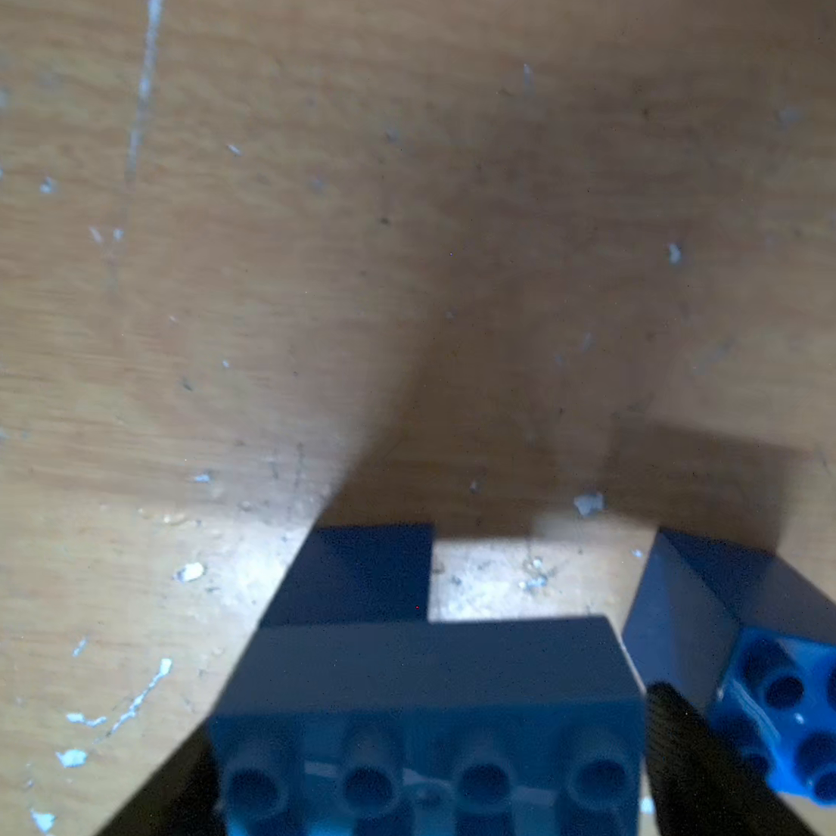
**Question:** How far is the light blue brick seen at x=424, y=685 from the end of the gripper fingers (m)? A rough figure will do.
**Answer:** From the end effector fingertips to the light blue brick seen at x=424, y=685 it is 0.03 m.

